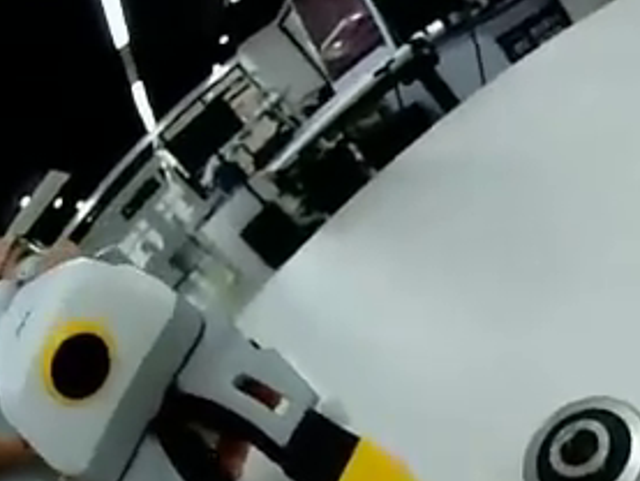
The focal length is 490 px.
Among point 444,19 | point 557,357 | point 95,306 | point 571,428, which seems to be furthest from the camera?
point 444,19

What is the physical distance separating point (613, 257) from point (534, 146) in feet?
0.602

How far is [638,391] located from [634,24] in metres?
0.550

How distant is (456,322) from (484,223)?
9.2cm

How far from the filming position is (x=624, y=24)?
1.665 feet

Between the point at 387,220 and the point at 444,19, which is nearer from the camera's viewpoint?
the point at 387,220

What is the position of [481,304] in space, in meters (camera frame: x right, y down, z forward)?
(0.084, 0.032, 0.243)

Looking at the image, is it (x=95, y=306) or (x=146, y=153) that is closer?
(x=95, y=306)

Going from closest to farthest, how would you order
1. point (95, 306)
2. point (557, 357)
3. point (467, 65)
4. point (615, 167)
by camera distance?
point (95, 306)
point (557, 357)
point (615, 167)
point (467, 65)

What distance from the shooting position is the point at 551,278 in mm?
218

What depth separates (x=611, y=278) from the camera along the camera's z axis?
187 mm

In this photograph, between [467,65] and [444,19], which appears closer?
[467,65]

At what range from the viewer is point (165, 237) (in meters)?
4.189

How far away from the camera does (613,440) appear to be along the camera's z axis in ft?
0.364

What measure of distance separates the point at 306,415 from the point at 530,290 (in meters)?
0.135

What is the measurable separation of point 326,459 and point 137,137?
4.812 metres

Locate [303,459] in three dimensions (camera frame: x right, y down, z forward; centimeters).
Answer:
(-0.7, 6.5, 13.9)

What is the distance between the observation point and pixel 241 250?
134.06 inches

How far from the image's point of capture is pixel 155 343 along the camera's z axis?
156 millimetres

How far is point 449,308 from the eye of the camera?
26.1 centimetres

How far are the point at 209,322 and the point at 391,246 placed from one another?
23.9cm

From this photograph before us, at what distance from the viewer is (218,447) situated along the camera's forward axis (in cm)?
17.7

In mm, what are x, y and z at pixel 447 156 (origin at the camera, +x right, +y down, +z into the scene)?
(126, -90, 495)
